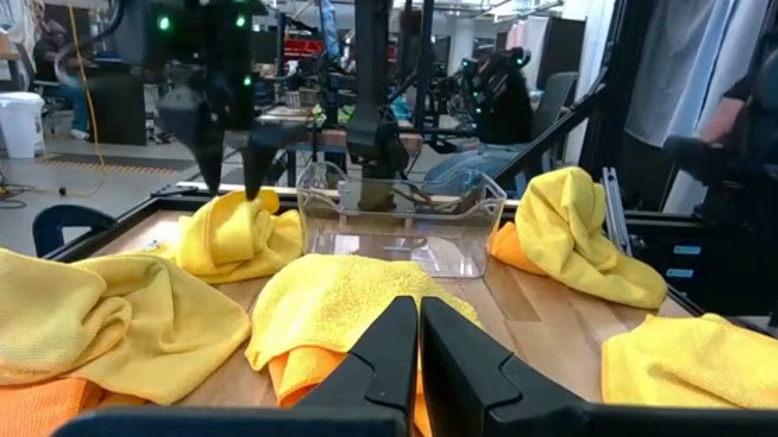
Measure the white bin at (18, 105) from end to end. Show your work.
True size ≈ 51.6 cm
Edge pixels: (16, 92), (18, 156)
Apparent size = √((18 − 16)² + (156 − 92)²) = 64 px
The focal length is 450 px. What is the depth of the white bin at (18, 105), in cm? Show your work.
Depth = focal length × true size ÷ apparent size = 450 × 51.6 ÷ 64 = 362.8 cm
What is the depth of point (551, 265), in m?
0.533
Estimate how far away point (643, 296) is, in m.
0.514
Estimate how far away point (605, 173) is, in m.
0.730
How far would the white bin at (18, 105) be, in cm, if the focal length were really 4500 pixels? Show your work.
Depth = focal length × true size ÷ apparent size = 4500 × 51.6 ÷ 64 = 3628.1 cm
